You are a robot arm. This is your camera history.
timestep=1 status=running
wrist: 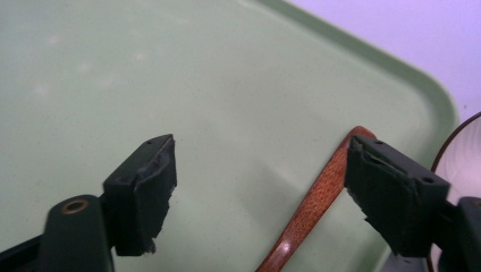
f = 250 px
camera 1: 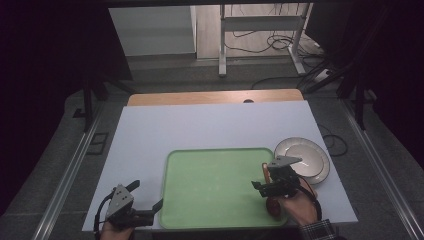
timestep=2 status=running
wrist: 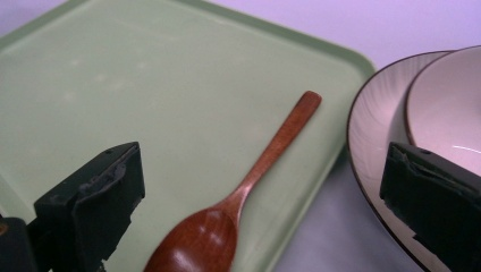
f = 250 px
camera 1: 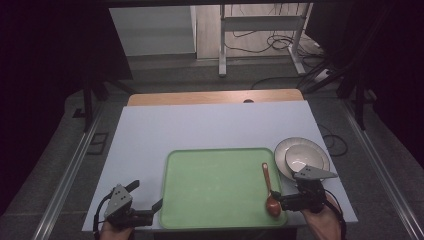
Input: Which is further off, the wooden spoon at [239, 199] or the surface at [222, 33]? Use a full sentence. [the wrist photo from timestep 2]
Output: Of the wooden spoon at [239, 199] and the surface at [222, 33], the one with the larger depth is the surface at [222, 33].
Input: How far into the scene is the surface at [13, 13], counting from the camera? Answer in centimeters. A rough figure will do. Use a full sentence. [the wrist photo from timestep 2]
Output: The camera depth at the surface at [13, 13] is 33 centimetres.
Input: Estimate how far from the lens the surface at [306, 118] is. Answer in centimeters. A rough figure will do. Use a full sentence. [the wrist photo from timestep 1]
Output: The estimated depth of the surface at [306, 118] from the camera is 16 centimetres.
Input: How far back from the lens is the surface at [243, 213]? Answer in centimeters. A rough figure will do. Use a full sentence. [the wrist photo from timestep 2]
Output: Along the camera's viewing axis, the surface at [243, 213] is 16 centimetres out.
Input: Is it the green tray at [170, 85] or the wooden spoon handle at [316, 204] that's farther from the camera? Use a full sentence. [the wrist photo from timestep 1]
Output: Checking the green tray at [170, 85] against the wooden spoon handle at [316, 204], the farther from the camera turns out to be the green tray.
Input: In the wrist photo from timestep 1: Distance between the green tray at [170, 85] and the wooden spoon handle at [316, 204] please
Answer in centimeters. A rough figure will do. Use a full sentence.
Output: Measured point to point, the green tray at [170, 85] and the wooden spoon handle at [316, 204] are 13 centimetres apart.
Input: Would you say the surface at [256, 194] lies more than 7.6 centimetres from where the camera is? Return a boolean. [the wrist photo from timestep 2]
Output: true
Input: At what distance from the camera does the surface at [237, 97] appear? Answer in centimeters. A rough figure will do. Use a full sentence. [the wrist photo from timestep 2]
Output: The depth of the surface at [237, 97] is 21 centimetres.
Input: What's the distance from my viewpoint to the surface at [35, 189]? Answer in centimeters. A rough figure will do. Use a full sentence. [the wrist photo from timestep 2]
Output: The surface at [35, 189] has a depth from the camera of 18 centimetres.
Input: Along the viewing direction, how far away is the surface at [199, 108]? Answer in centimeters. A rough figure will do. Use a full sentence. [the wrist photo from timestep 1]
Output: The camera sees the surface at [199, 108] at a depth of 17 centimetres.
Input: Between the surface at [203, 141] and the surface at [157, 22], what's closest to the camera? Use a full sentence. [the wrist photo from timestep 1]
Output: Measured from the camera, the closer of the surface at [203, 141] and the surface at [157, 22] is the surface at [203, 141].
